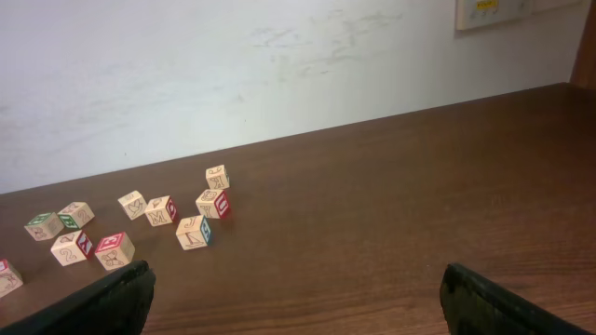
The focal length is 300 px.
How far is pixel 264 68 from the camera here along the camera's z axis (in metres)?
0.562

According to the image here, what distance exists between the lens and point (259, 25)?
1.724 ft

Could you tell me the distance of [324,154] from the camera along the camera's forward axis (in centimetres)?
53.2

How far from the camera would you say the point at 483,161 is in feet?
1.386

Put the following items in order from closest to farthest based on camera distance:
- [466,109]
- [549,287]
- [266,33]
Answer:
[549,287] < [266,33] < [466,109]

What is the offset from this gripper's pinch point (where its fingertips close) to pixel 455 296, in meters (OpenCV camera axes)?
(0.047, 0.003, -0.008)

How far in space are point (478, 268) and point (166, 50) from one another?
1.852 feet

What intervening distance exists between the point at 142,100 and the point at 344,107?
39.2 centimetres

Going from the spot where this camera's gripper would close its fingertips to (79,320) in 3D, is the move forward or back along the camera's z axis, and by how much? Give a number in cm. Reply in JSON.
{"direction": "back", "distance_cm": 3.1}

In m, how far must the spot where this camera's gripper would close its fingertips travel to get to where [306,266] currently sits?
0.236

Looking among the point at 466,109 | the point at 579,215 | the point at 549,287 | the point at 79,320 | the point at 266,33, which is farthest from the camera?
the point at 466,109

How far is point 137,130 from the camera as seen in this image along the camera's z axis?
607 mm

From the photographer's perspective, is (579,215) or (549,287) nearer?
(549,287)

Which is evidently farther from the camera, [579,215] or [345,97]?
[345,97]

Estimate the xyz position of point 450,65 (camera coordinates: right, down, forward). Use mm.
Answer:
(298, -195, 578)

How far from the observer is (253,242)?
1.206ft

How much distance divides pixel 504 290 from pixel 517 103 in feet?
2.057

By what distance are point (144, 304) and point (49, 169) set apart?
72.8 cm

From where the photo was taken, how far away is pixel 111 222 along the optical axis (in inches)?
18.43

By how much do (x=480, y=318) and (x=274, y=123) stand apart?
0.564 meters

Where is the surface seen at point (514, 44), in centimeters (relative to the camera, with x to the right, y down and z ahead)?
(41.5, -23.2, 56.6)

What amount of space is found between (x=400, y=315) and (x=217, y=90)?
48.5cm

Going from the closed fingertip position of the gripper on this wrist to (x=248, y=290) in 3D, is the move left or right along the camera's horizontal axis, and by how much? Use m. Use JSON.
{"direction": "left", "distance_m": 0.048}

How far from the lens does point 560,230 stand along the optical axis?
11.74 inches

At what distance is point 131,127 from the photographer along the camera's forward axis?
60.4cm

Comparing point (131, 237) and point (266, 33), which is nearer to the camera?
point (131, 237)

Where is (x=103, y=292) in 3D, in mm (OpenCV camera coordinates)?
(-46, 30, 72)
